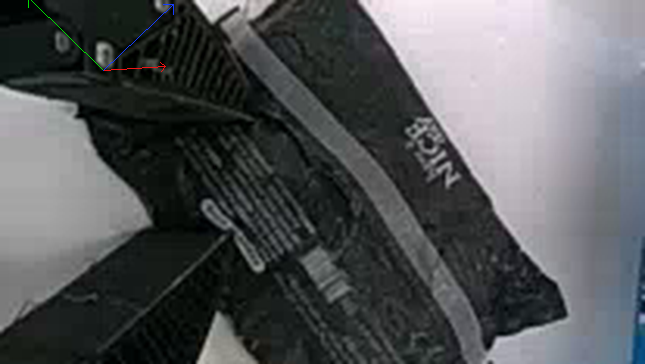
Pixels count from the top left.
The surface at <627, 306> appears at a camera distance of 265 millimeters.
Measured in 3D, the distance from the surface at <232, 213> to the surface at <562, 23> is 168 millimeters.
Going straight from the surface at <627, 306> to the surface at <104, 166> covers 205 millimeters.
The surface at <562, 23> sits 279 millimeters from the camera.
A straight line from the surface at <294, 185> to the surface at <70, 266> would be 63 millimeters long.
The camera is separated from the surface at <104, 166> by 202 millimeters.
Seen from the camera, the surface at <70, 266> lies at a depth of 194 millimeters.
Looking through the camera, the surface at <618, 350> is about 259 millimeters away.
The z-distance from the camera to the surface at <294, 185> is 205 millimeters.
